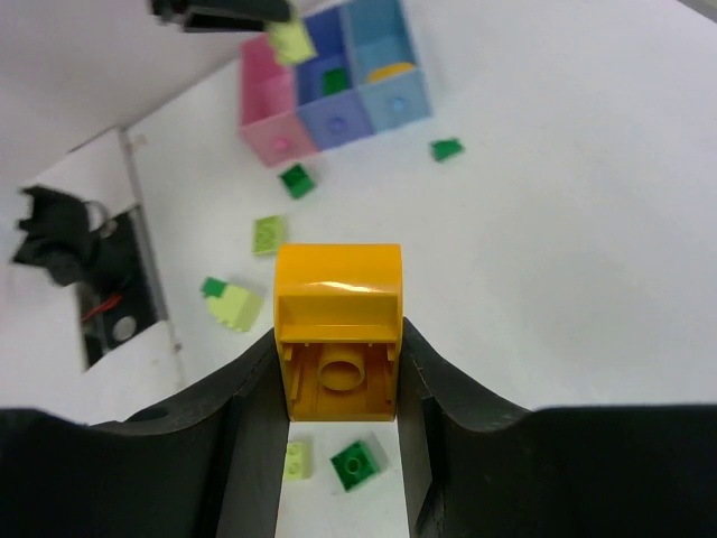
Input: What's the camera's distance to the surface at [353, 165]? In cm, please. A rough figure will do. Return JSON.
Output: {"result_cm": 54}
Input: What's the distance to the surface at [1, 247] from the camera position? In cm, please. A rough figure will do. Return JSON.
Output: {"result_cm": 69}
Input: Is the camera more than 100 centimetres away from the surface at [471, 87]? Return JSON.
Output: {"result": false}
Input: Which one is deeper in the image, the surface at [45, 319] or the surface at [250, 432]? Return JSON.
Output: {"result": "surface at [45, 319]"}
Input: Estimate how far the surface at [1, 247] lies from the surface at [471, 87] in the physical scene. In cm, please. A rough figure will do. Return JSON.
Output: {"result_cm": 74}
